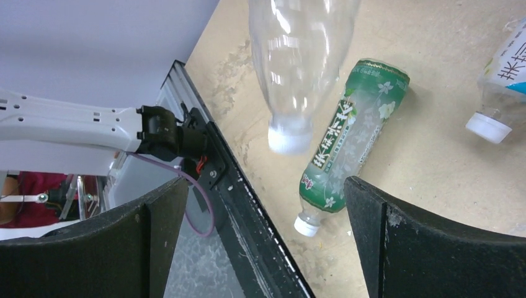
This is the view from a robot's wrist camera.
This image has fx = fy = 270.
1. Is the horizontal gap from the white cap at column 481, row 124 to the right edge bigger than half the image width? Return JSON.
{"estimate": "no"}
2. After rotating the picture a whole turn, is the green floral bottle at column 377, row 83 on the left or right of the white cap at column 481, row 124? Return JSON.
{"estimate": "left"}
3. Laying a cloth over one half of the frame, right or left, which half leaves the green floral bottle at column 377, row 83 uncovered? Return JSON.
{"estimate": "left"}
